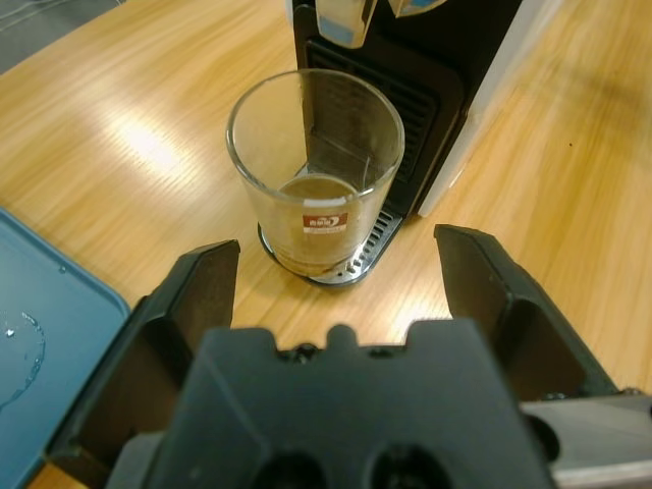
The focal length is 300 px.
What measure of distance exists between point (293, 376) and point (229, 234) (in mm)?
188

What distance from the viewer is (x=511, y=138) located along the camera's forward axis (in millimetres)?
280

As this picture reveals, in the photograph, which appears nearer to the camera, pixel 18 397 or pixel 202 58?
pixel 18 397

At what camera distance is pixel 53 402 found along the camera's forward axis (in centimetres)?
16.8

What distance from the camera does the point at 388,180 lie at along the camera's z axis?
0.397 feet

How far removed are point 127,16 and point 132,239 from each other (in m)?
0.287

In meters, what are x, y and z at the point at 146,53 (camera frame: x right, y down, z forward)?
(-0.186, -0.210, 0.298)

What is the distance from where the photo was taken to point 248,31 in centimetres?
32.2

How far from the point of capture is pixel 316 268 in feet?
0.558

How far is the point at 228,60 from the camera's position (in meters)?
0.300

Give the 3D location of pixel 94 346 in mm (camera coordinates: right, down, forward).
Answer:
(-144, 50, 182)

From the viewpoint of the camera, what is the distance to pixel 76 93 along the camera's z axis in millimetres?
270

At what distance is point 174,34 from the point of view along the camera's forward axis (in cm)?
31.3

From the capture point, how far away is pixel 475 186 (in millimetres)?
253

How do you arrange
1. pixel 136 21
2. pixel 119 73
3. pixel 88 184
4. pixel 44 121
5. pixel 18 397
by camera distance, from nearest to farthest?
1. pixel 18 397
2. pixel 88 184
3. pixel 44 121
4. pixel 119 73
5. pixel 136 21

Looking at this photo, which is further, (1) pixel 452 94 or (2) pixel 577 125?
(2) pixel 577 125

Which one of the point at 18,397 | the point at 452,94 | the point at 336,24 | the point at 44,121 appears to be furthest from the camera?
the point at 44,121

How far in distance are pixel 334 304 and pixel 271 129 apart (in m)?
0.113

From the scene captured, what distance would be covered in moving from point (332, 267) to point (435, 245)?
3.79 inches

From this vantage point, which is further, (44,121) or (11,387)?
(44,121)

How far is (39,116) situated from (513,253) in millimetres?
414

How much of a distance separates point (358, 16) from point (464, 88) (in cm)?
5.3

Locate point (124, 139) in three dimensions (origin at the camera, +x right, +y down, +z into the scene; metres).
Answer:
(-0.174, -0.105, 0.252)
